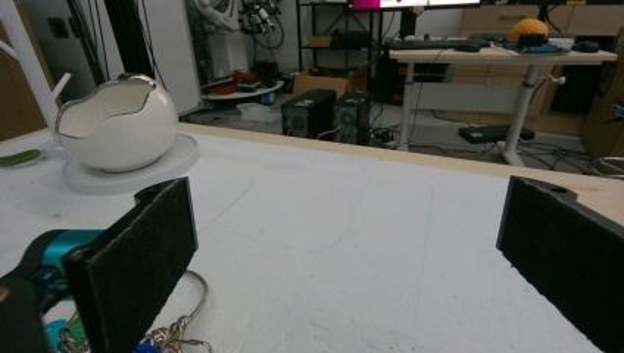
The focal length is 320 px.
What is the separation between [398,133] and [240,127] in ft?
3.822

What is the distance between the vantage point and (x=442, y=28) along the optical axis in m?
2.640

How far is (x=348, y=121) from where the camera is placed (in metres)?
1.771

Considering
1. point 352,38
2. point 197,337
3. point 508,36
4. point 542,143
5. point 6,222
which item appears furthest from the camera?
point 352,38

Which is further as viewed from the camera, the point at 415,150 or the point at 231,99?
the point at 231,99

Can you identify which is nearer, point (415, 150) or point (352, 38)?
point (415, 150)

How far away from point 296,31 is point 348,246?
320.2cm

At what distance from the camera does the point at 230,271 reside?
26.0 centimetres

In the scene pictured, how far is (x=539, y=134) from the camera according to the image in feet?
6.953

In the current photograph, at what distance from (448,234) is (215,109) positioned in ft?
9.277

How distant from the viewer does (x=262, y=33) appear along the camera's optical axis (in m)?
3.097

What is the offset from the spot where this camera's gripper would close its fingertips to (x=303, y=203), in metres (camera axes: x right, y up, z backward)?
(-0.018, -0.023, -0.230)

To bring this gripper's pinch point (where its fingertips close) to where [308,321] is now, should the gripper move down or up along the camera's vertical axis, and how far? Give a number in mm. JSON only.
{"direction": "down", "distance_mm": 93}

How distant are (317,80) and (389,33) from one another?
0.882 m

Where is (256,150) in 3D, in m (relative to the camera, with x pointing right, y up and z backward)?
(-0.081, 0.037, -0.469)

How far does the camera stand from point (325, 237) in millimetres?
292

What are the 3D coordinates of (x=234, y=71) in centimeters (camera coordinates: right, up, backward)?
(-71.6, 96.6, -295.3)

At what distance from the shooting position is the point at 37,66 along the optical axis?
0.431 metres

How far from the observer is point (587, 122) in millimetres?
1939

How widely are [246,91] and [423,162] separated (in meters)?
2.614

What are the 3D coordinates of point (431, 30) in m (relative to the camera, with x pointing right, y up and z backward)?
(1.008, 1.227, -2.679)

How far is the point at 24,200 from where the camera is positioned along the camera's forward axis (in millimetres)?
367

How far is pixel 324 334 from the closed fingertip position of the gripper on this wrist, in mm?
136

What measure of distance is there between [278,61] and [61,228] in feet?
10.814

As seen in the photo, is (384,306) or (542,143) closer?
(384,306)

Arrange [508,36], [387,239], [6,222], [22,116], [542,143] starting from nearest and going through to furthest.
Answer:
[387,239] < [6,222] < [508,36] < [22,116] < [542,143]

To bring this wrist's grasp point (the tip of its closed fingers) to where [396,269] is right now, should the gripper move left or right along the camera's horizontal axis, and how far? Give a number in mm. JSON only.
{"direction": "right", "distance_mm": 59}
